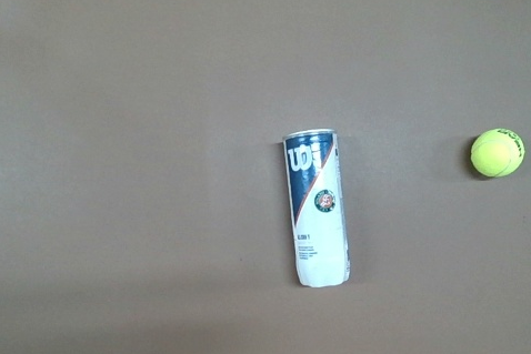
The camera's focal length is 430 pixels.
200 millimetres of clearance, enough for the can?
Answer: yes
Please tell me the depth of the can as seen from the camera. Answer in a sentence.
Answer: I'd say 565 millimetres.
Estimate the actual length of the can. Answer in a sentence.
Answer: It comes to about 209 millimetres.
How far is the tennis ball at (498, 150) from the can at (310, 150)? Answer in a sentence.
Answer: My estimate is 257 millimetres.
